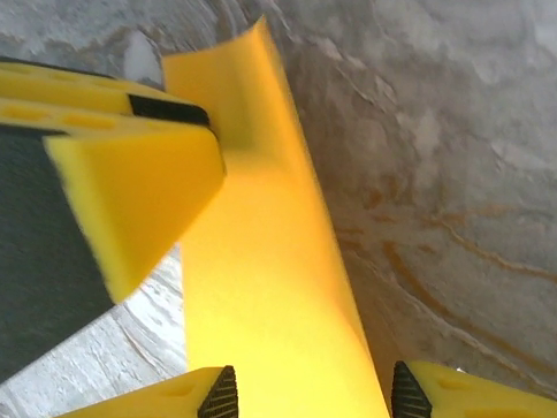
> What's the distance to the spot at pixel (219, 86) from the camera position? (in metres)
approximately 0.131 m
> What's the distance to the spot at pixel (137, 162) from the camera position? (in metres)
approximately 0.091 m
> What's the distance to the spot at pixel (14, 138) from the camera position? (in metres)
approximately 0.077 m
> What's the distance to the spot at pixel (538, 146) from the camera position? (in metres)
approximately 0.080 m
> What's the distance to the spot at pixel (272, 335) from the camera position? (in metres)
approximately 0.134 m
> What's the distance to the spot at pixel (254, 139) from the camera position? (in metres)
approximately 0.125 m
> If you measured straight from the spot at pixel (137, 162) to the spot at pixel (538, 146) with a ruler, what would you get? (in metres)
approximately 0.076 m
> How distant is the spot at pixel (219, 86) from the spot at pixel (14, 138)? (in metres)
approximately 0.065 m
